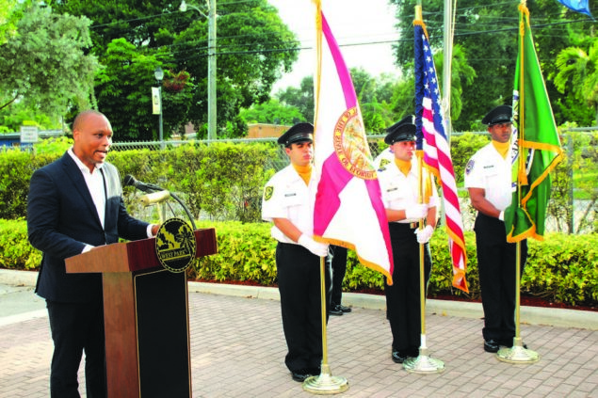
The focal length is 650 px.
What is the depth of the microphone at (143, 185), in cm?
386.8
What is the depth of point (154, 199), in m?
3.963
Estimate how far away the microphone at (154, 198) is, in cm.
366.2
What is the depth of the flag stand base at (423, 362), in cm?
564.5
